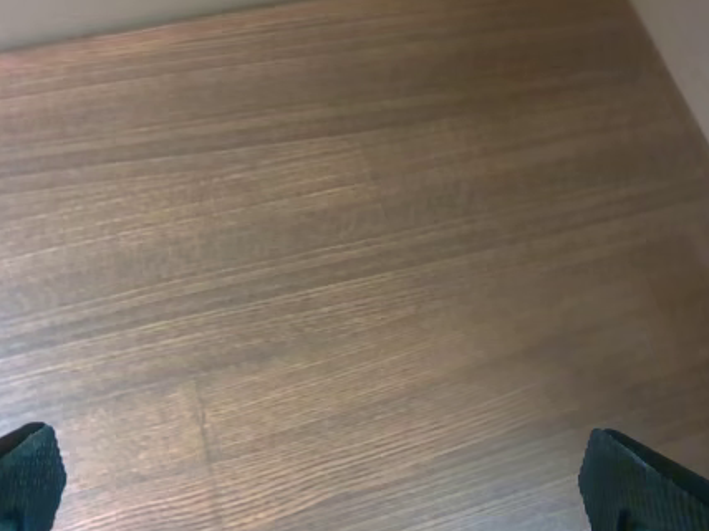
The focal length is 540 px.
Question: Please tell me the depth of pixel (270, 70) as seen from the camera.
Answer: around 43.7 cm

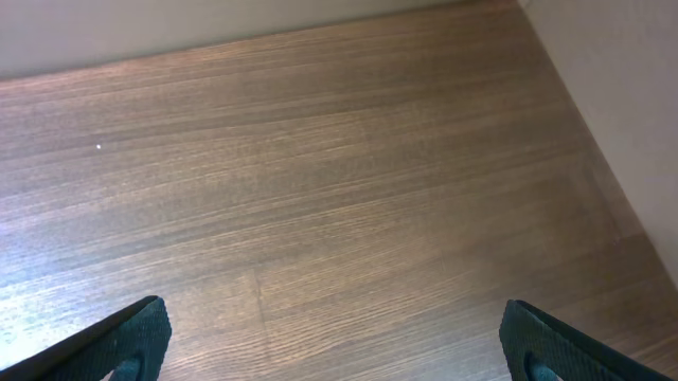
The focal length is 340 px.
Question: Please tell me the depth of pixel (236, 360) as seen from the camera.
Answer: around 33.6 cm

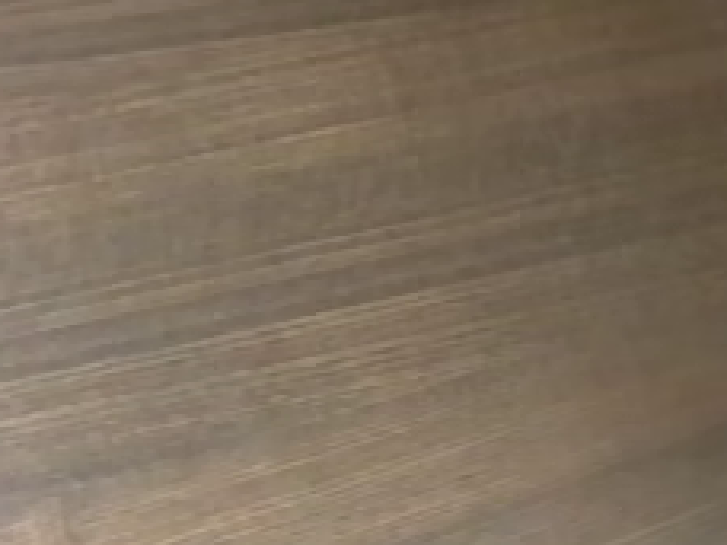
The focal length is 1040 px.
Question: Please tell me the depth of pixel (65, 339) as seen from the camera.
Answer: around 37.5 cm

